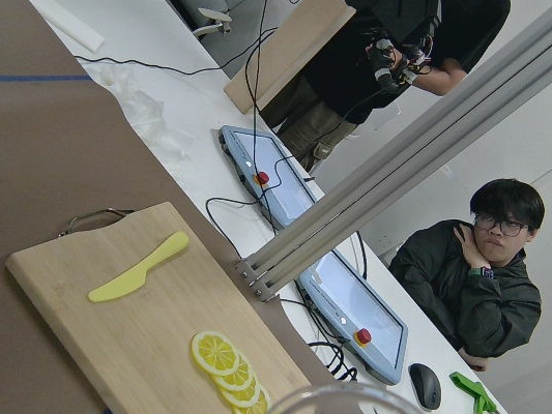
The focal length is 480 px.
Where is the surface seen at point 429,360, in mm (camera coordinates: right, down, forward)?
(381, 383, 1179)

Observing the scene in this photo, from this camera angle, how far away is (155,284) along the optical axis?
0.550m

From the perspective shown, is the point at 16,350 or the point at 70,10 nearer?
the point at 16,350

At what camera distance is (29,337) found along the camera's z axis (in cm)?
43.4

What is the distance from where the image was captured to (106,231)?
548 mm

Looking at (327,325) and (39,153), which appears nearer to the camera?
(39,153)

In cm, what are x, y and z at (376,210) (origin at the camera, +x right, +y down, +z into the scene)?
(12.5, 0.5, 59.1)

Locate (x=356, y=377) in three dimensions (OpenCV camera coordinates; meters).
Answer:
(0.150, 0.315, 0.883)

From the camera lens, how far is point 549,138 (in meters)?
2.188

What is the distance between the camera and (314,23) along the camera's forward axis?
3.895 ft

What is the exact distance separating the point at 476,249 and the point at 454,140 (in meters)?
1.045

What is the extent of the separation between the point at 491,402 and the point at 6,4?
137.0 centimetres

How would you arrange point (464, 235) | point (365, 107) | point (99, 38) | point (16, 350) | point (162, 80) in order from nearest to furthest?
1. point (16, 350)
2. point (99, 38)
3. point (162, 80)
4. point (464, 235)
5. point (365, 107)

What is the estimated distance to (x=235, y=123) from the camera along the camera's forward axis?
124.5 cm

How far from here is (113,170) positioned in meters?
0.646

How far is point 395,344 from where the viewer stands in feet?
3.445

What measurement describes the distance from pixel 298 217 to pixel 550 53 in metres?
0.344

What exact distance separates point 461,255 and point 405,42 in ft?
2.290

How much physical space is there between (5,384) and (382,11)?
104.7 cm

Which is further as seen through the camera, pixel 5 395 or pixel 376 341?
pixel 376 341

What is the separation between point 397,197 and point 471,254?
3.314 feet

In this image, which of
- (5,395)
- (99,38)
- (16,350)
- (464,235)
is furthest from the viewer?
(464,235)

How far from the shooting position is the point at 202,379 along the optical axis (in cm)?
51.4
